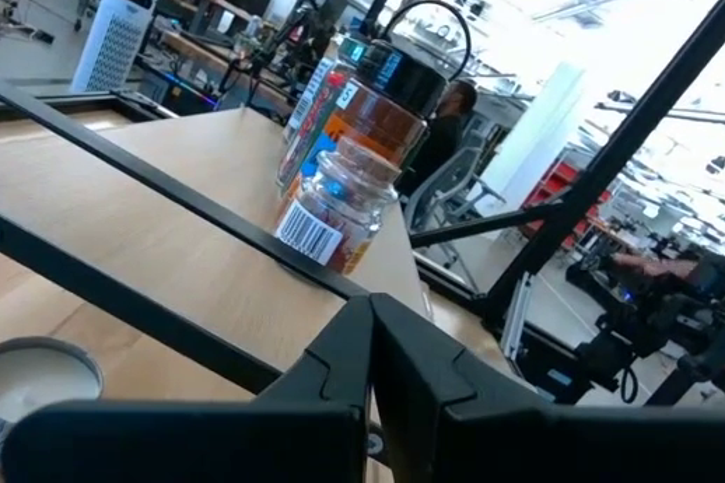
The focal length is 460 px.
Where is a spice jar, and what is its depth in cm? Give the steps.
Pixel: (329, 217)
Edges: (301, 180), (380, 228)
Apparent span = √((380 − 301)² + (228 − 180)²) = 92 px
Real span ≈ 4.2 cm
Distance from the camera = focal length × real span ÷ apparent span = 460 × 4.2 ÷ 92 = 21.0 cm
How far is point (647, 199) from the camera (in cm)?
428.0
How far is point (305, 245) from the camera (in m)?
0.194
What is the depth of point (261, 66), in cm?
218.3
